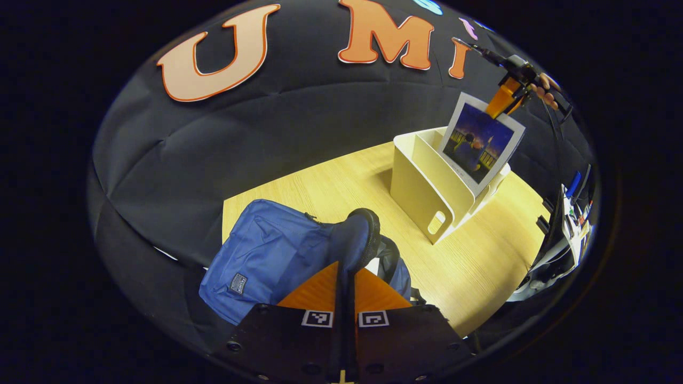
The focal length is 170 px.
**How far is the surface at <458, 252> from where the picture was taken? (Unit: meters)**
0.340 m

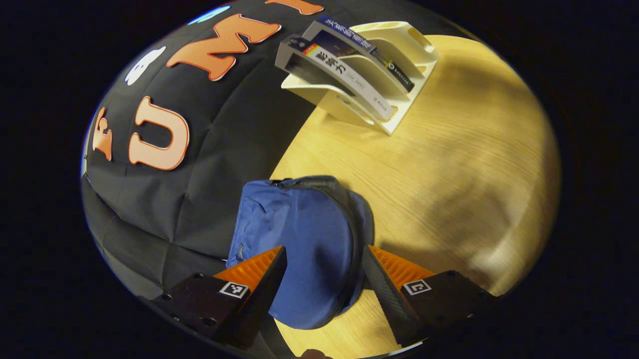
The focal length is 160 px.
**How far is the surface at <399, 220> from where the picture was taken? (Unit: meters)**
0.202 m

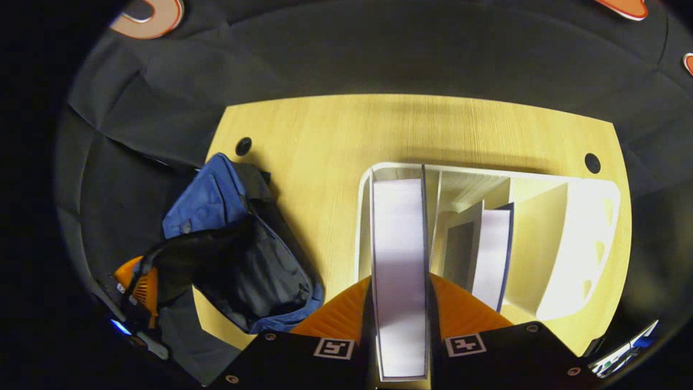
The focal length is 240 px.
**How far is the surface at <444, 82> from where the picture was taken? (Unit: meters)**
0.367 m

